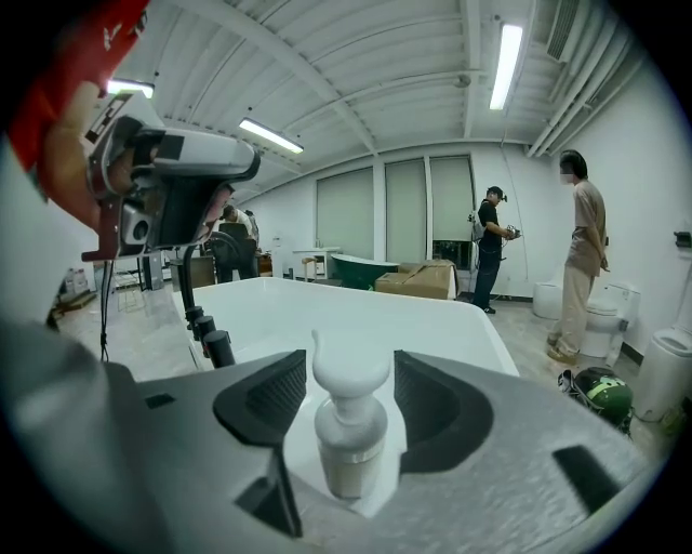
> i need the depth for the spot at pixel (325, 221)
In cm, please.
381.9 centimeters
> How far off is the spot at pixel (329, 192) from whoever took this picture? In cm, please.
368.3 centimeters
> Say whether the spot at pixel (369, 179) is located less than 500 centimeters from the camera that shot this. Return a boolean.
true
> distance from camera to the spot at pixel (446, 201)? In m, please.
2.548 meters
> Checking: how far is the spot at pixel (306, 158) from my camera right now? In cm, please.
325.4 centimeters
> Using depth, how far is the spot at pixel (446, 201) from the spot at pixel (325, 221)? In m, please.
2.620 meters
